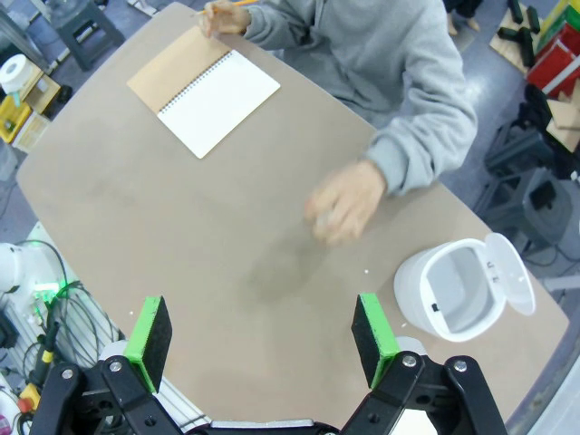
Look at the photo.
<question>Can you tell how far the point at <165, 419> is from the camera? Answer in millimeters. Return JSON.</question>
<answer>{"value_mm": 72}</answer>
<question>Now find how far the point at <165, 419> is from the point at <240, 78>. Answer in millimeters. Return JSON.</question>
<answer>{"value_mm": 639}</answer>
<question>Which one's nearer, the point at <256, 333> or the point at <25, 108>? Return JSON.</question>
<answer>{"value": "point at <256, 333>"}</answer>
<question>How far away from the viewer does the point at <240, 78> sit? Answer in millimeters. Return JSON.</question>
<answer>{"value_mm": 606}</answer>
